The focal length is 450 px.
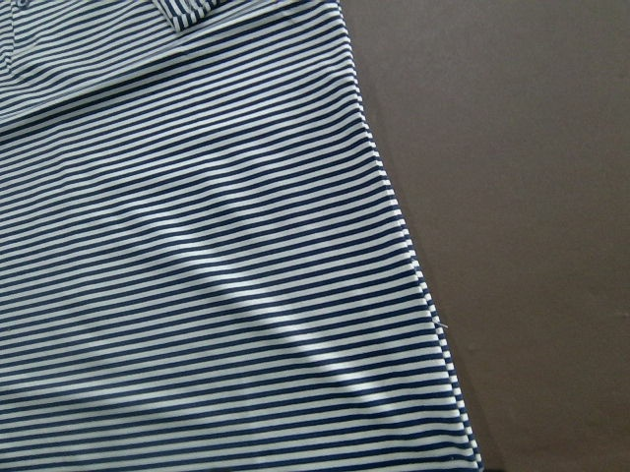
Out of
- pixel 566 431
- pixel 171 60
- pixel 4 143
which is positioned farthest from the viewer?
pixel 4 143

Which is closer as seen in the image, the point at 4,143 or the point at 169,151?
the point at 169,151

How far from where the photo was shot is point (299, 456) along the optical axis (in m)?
0.25

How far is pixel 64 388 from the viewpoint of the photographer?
29.5 cm

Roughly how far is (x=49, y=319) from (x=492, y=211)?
29.2 cm

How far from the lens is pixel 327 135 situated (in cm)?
28.1

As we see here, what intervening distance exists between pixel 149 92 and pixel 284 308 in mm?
184

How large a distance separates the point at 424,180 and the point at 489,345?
0.318ft

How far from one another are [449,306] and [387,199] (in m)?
0.07

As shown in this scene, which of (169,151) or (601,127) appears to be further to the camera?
(169,151)

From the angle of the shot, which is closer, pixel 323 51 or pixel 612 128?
pixel 612 128

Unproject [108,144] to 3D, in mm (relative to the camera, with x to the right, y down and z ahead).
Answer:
(-147, -64, 323)

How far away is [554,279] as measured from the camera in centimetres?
23.6

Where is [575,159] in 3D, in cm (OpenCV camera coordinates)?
(13.9, -4.0, 24.4)

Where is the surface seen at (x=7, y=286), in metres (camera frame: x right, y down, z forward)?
(-0.219, 0.037, 0.322)

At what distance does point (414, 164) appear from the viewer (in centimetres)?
26.5

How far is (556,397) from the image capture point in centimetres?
22.6

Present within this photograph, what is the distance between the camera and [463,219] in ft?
0.83

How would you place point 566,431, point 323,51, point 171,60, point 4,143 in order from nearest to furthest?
point 566,431 < point 323,51 < point 171,60 < point 4,143

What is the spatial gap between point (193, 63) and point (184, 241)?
12.5cm

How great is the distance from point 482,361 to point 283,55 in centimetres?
22.4

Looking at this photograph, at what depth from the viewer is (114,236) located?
1.008 ft

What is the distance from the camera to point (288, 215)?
278 millimetres
